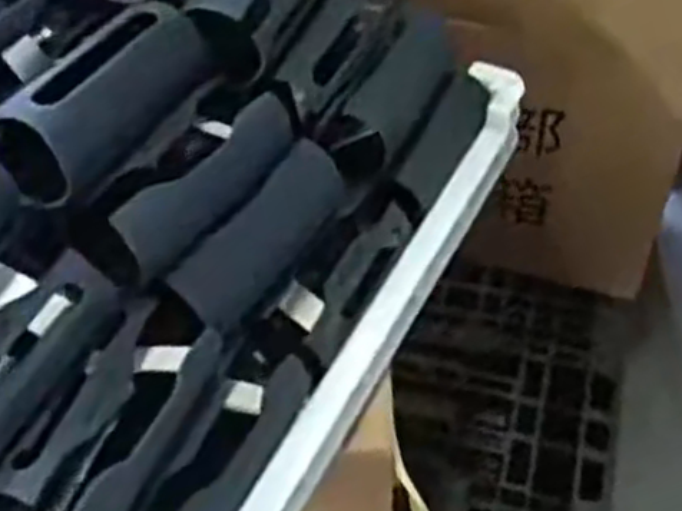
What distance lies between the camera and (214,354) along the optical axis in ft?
2.13

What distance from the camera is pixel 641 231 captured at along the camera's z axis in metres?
1.23

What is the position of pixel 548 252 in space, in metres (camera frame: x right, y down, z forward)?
(0.275, -0.004, 1.285)

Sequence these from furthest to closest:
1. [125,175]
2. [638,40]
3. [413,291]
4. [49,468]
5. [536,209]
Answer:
[536,209], [638,40], [413,291], [125,175], [49,468]

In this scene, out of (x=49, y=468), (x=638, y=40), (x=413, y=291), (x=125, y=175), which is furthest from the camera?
(x=638, y=40)

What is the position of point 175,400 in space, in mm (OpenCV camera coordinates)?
(-104, 91, 618)

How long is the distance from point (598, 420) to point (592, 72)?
0.43m

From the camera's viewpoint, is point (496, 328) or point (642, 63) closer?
point (642, 63)

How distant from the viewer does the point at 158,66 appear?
641mm

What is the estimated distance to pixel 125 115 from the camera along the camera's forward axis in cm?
62.3

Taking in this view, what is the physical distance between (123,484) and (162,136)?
22.2cm

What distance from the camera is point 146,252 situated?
0.61 metres

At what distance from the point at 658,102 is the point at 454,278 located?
0.47 meters

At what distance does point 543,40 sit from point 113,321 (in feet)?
2.10

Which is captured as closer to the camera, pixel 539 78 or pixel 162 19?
pixel 162 19

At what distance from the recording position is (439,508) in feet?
3.73

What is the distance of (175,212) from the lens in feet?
2.05

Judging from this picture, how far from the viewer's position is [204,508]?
620 mm

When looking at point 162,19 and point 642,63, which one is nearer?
point 162,19

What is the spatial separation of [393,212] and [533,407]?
524 mm

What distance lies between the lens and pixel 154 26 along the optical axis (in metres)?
0.65

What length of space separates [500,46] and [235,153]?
0.52 m

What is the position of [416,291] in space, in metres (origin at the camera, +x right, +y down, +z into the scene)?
(0.061, 0.029, 0.781)
